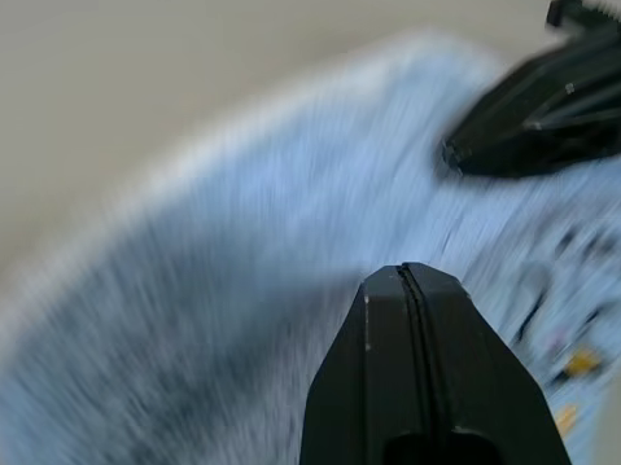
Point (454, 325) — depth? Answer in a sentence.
I'd estimate 69 mm.
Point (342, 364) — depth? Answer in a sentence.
I'd estimate 68 mm.
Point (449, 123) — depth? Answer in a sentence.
I'd estimate 137 mm.
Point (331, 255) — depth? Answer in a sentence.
I'd estimate 124 mm.
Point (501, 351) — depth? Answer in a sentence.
I'd estimate 66 mm.
